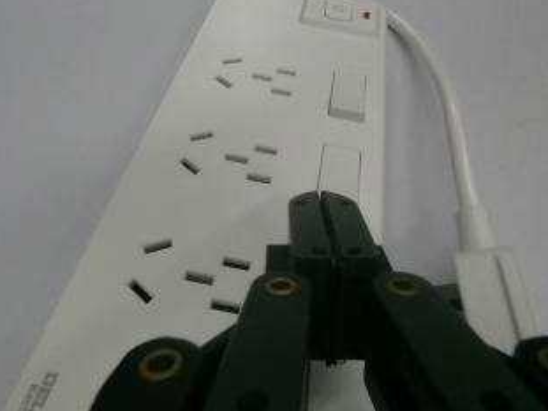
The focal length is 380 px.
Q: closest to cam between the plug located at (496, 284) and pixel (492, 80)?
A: the plug located at (496, 284)
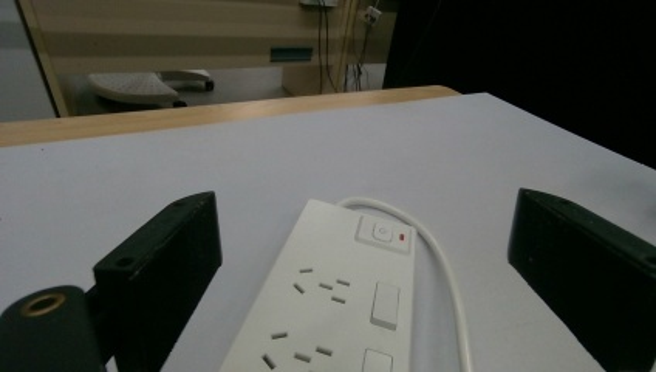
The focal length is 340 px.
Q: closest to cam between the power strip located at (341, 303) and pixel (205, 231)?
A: pixel (205, 231)
